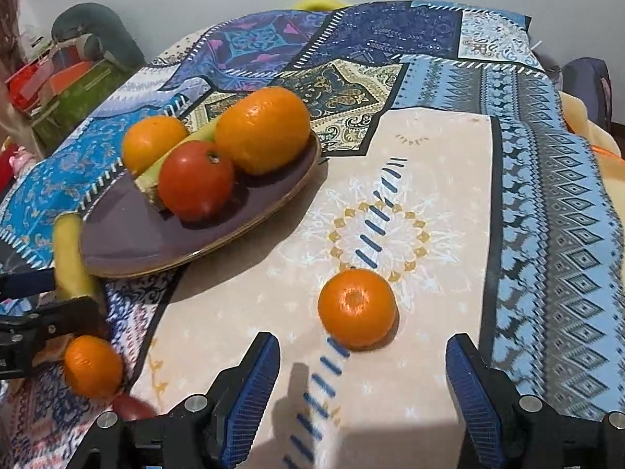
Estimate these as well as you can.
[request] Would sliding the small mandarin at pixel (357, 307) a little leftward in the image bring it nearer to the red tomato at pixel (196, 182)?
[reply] yes
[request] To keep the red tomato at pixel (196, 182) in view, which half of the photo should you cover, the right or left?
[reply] right
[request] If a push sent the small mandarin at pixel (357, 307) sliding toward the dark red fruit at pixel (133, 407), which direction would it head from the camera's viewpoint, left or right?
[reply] left
